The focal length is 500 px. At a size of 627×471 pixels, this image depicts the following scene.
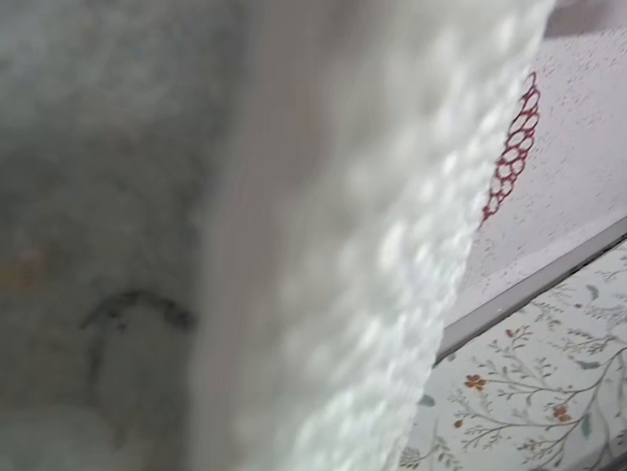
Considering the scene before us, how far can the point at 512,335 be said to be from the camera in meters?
0.483

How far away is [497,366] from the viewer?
1.475 ft

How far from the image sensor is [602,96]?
0.551 metres

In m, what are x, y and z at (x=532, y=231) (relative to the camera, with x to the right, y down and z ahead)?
(0.268, -0.004, 0.574)

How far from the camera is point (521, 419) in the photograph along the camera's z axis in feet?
1.324

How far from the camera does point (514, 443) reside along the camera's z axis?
38.5cm

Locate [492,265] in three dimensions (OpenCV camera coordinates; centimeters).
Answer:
(19.6, 3.1, 52.3)

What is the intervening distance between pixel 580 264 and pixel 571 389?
20.2cm

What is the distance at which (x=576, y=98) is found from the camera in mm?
521

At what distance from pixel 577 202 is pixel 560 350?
23.8 centimetres

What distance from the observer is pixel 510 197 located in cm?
52.6

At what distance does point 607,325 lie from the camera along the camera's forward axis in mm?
490

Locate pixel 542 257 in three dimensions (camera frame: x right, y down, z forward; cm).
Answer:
(29.1, 2.6, 59.6)

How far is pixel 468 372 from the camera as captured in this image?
44.4 cm
